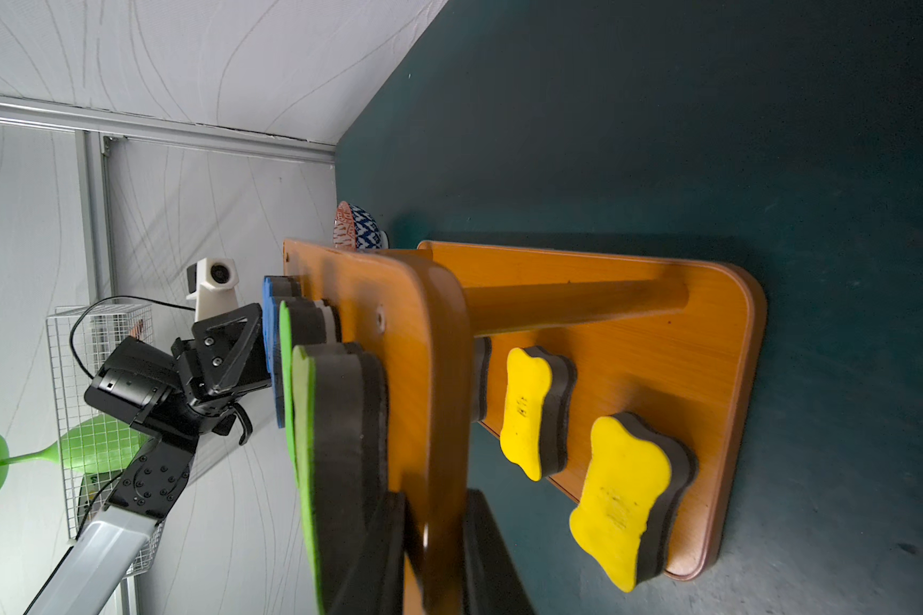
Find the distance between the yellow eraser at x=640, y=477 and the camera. About 15.3 centimetres
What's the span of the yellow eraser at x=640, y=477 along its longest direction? About 6.3 centimetres
